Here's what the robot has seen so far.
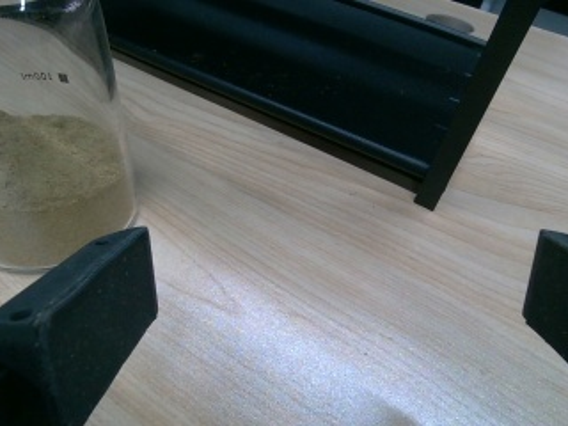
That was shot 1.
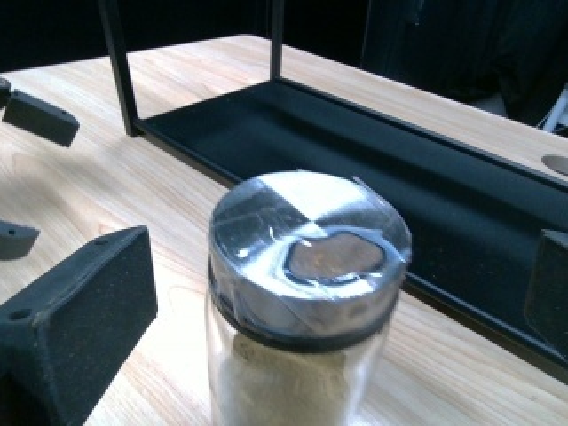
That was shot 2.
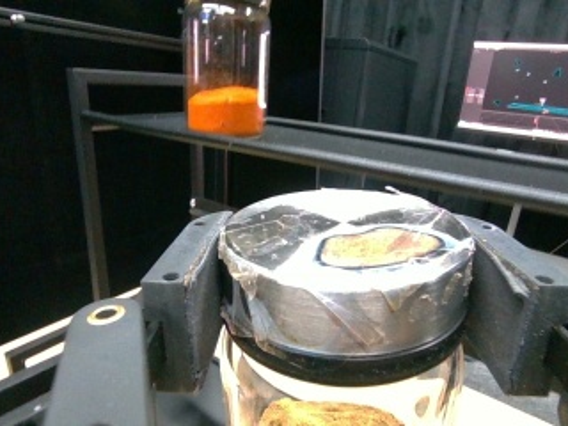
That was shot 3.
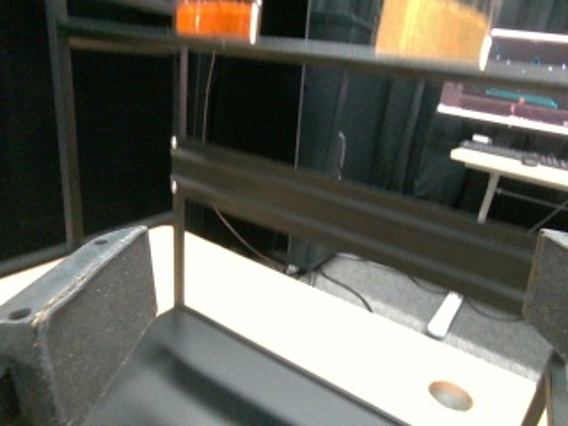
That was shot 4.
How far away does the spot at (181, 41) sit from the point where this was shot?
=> approximately 22.0 centimetres
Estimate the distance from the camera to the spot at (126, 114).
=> approximately 121.5 centimetres
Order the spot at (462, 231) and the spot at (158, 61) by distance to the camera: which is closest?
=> the spot at (462, 231)
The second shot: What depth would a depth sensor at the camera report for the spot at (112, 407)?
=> approximately 11.0 centimetres
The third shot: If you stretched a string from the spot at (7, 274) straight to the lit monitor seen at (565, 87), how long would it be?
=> approximately 189.7 centimetres
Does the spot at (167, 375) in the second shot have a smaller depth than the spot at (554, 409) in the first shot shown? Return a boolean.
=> false
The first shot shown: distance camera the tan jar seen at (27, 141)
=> approximately 7.0 centimetres
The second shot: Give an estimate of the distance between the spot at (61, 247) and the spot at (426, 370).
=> approximately 14.4 centimetres
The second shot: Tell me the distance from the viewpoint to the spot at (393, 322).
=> approximately 13.9 centimetres
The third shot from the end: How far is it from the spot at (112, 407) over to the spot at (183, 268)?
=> approximately 5.5 centimetres
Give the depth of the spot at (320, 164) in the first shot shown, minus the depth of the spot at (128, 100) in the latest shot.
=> -108.2 centimetres
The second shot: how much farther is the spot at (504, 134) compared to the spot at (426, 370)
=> approximately 16.0 centimetres
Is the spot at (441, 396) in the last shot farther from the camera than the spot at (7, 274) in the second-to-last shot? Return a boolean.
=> false
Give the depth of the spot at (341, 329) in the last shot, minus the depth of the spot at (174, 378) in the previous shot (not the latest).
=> 33.7 centimetres
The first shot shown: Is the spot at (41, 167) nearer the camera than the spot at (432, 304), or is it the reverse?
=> the spot at (41, 167)
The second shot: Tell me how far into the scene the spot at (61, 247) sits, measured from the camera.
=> approximately 15.7 centimetres
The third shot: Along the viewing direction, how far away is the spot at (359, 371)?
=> approximately 7.1 centimetres
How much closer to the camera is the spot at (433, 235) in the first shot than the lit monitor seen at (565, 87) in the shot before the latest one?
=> 126.9 centimetres
